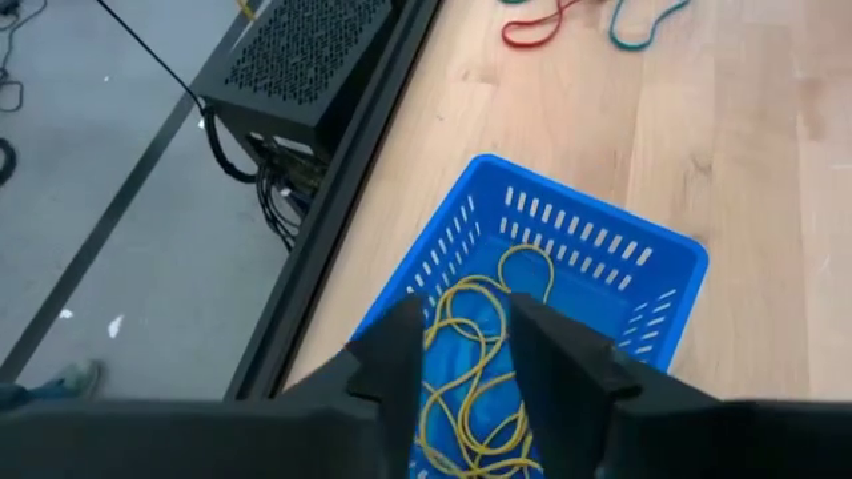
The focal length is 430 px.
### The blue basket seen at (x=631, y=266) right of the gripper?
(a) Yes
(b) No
a

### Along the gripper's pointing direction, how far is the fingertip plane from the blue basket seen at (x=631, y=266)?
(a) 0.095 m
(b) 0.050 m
a

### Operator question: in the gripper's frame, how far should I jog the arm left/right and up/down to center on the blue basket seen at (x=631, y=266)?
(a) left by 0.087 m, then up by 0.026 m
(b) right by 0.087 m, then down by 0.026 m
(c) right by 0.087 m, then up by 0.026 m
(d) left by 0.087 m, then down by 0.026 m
b

